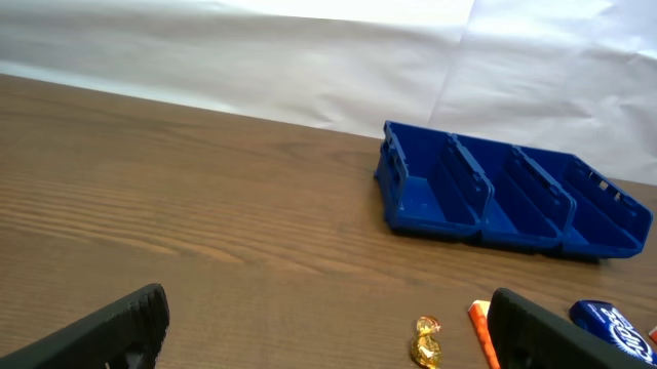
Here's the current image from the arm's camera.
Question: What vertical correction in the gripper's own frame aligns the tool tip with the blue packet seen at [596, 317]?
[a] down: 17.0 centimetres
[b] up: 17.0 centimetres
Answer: [a] down: 17.0 centimetres

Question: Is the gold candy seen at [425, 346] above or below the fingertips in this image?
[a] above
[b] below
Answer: [b] below

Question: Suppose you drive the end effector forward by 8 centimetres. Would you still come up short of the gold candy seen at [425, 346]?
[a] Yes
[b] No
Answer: [a] Yes

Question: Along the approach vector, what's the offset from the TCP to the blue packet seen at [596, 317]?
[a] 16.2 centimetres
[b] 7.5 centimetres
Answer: [a] 16.2 centimetres

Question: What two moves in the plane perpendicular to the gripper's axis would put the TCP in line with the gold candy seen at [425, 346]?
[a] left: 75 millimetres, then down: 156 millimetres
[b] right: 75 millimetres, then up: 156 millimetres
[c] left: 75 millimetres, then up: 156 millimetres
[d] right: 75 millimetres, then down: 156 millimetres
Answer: [d] right: 75 millimetres, then down: 156 millimetres

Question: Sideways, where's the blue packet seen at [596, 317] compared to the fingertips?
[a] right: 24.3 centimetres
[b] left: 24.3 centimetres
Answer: [a] right: 24.3 centimetres

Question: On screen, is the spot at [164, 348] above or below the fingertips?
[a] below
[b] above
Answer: [a] below

